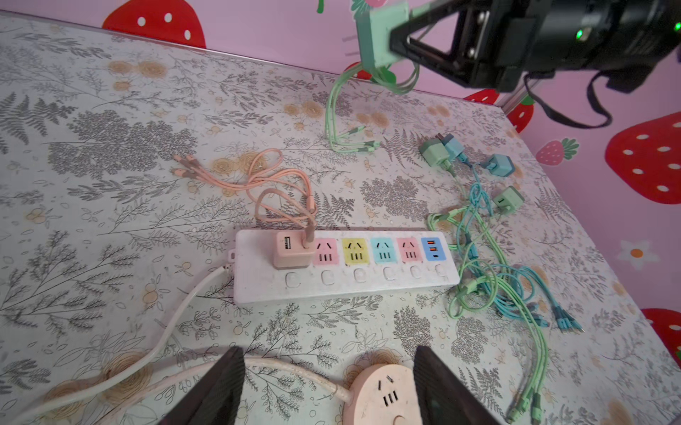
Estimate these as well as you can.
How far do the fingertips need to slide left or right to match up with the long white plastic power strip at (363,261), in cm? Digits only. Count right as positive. 4.5
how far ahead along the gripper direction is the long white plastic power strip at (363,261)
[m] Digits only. 0.190
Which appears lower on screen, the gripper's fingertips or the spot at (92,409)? the spot at (92,409)
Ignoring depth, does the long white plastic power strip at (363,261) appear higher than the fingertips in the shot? yes
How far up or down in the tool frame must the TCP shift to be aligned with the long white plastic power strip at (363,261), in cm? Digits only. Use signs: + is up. -9.1
